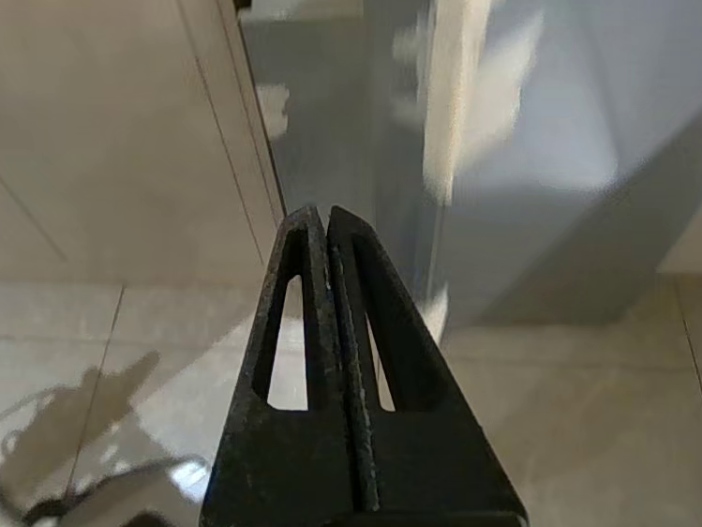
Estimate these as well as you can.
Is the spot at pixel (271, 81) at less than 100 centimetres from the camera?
Yes

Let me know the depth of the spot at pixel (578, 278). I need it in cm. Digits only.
116.3

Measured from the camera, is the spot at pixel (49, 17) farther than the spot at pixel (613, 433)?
No

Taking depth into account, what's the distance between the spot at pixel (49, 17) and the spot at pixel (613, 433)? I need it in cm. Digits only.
119.7

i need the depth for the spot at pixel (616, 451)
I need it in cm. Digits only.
119.4

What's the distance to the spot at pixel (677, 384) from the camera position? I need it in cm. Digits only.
125.6

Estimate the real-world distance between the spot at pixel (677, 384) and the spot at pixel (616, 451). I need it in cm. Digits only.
18.9

